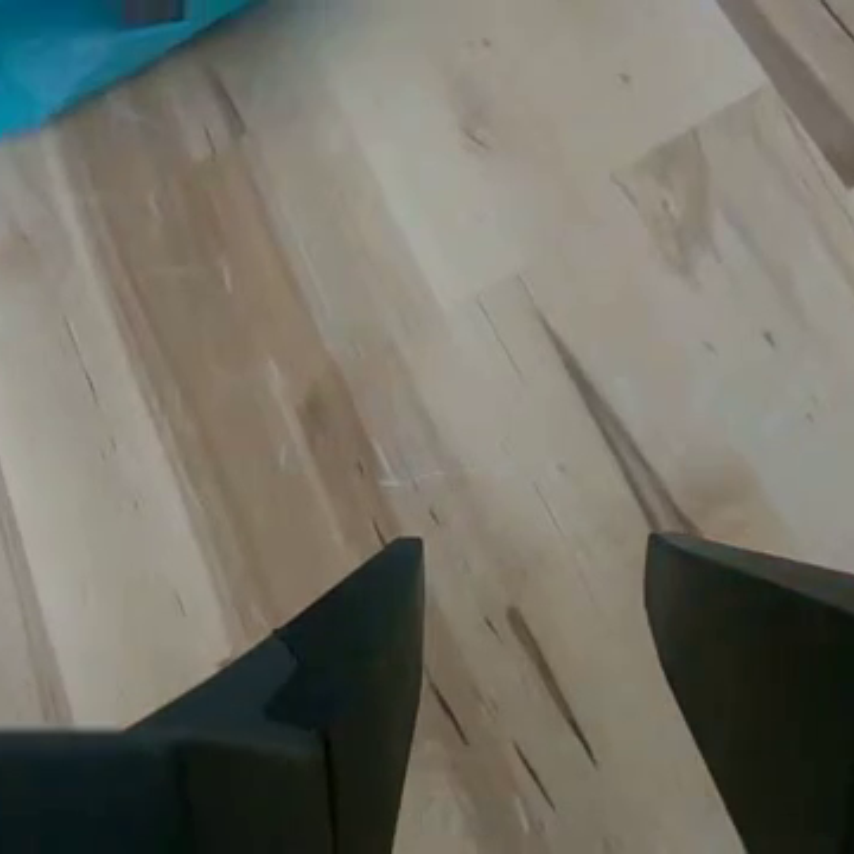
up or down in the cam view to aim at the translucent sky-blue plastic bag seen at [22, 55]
up
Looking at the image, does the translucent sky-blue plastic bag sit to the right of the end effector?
no
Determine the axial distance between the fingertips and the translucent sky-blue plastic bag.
164 millimeters
